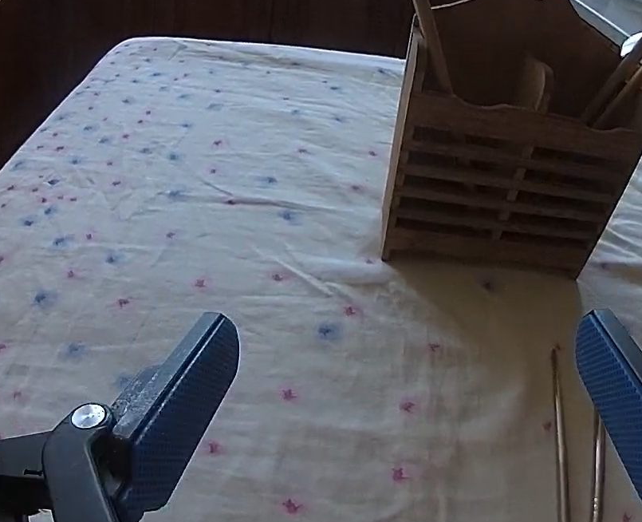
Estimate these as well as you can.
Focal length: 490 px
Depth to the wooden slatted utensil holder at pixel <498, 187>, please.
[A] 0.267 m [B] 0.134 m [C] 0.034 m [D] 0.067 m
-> [A]
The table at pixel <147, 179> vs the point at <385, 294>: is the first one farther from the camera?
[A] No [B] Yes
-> [B]
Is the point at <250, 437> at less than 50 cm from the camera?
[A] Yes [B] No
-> [A]
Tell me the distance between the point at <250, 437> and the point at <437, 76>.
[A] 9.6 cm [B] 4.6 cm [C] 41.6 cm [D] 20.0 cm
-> [D]
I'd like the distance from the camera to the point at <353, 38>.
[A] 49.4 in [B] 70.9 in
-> [A]
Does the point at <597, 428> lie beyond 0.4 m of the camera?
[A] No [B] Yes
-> [A]
